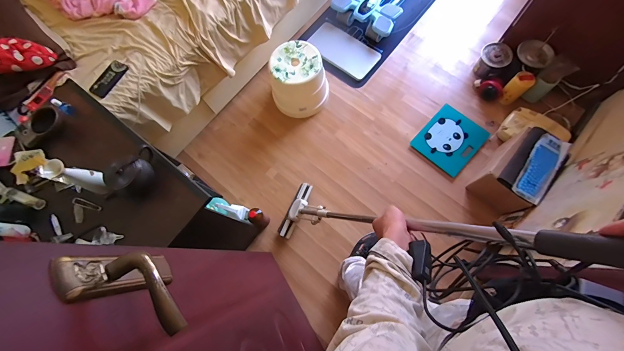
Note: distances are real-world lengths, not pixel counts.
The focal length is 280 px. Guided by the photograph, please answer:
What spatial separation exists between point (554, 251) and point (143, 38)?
1368 mm

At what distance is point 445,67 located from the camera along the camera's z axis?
1437 millimetres

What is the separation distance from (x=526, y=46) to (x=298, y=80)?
0.96 metres

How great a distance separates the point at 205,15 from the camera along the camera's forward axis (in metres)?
1.11

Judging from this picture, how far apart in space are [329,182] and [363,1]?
38.97 inches

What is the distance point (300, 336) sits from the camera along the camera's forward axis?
92.0 cm

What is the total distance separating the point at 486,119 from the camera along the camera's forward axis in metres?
1.35

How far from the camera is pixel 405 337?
0.33 metres

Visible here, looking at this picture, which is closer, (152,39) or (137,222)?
(137,222)

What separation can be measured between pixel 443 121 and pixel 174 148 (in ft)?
4.07

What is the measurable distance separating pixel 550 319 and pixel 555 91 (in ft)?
4.67

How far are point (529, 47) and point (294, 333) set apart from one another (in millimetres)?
1441

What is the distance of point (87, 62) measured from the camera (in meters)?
1.09

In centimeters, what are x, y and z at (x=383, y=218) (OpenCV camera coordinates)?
(14.5, 8.8, 57.6)

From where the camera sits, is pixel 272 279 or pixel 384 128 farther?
pixel 384 128

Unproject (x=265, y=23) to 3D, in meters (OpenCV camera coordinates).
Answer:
(-0.208, -0.680, 1.277)

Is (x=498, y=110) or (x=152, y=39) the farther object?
(x=498, y=110)

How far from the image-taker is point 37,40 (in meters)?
1.07

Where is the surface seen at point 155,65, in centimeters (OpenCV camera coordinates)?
(-59.1, -41.6, 107.2)

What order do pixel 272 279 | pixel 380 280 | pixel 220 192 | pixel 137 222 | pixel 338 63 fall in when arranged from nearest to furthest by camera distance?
pixel 380 280 < pixel 137 222 < pixel 272 279 < pixel 220 192 < pixel 338 63

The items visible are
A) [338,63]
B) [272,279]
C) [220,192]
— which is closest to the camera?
[272,279]

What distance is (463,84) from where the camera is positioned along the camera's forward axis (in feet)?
4.62

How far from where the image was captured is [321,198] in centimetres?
128.9
